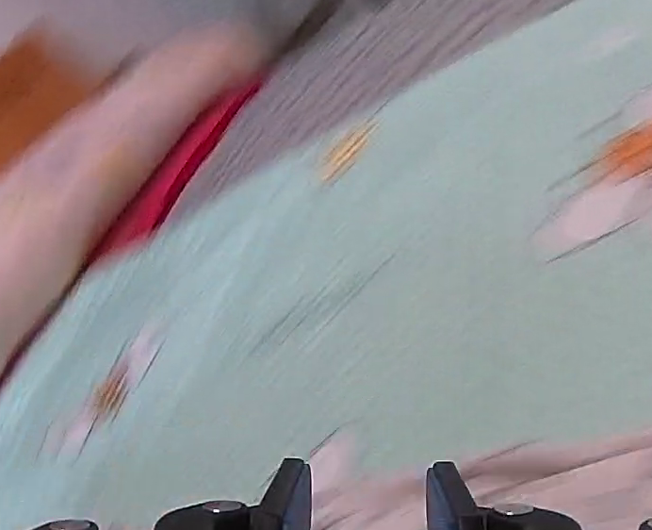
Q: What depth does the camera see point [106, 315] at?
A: 933 millimeters
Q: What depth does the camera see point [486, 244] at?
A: 454 millimeters
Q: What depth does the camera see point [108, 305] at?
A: 971 millimeters
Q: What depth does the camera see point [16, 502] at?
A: 653 millimeters
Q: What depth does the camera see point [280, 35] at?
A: 2510 millimeters
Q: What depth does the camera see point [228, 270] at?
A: 744 millimeters
